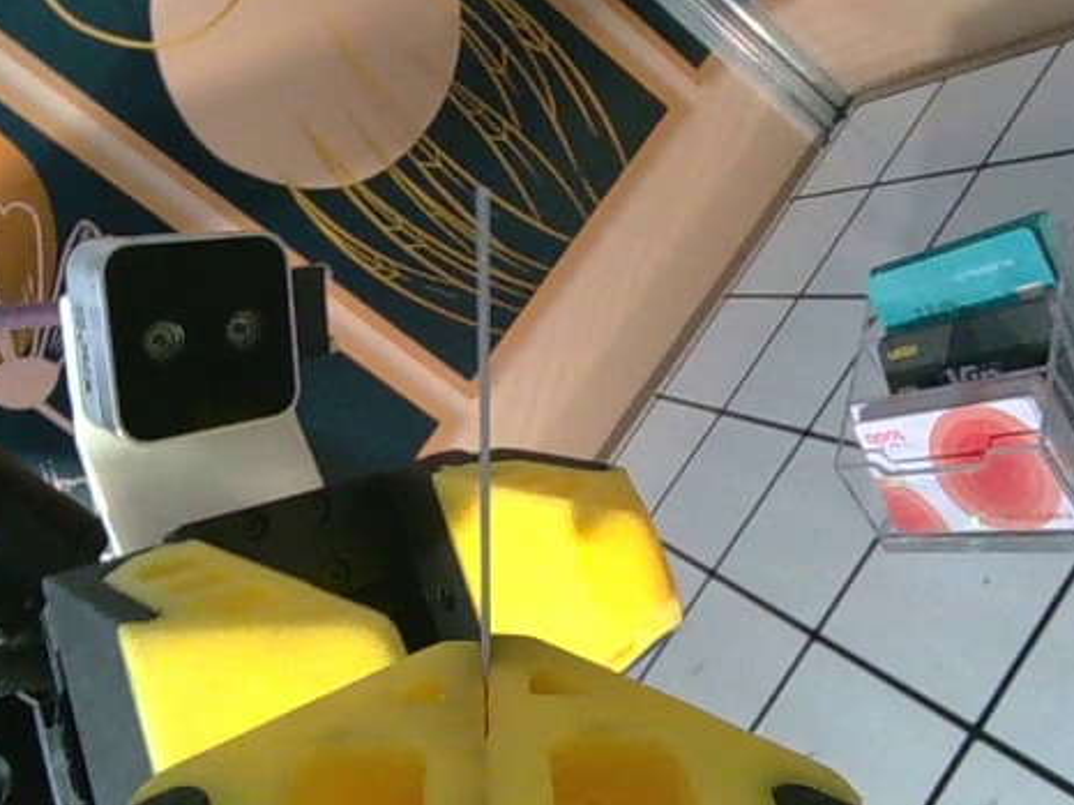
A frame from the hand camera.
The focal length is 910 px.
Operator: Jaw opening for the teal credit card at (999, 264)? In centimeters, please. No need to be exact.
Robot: Approximately 3 centimeters.
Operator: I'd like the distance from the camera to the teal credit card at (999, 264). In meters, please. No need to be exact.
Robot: Approximately 0.38 meters.
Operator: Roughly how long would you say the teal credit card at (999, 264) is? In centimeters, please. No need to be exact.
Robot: Approximately 9 centimeters.
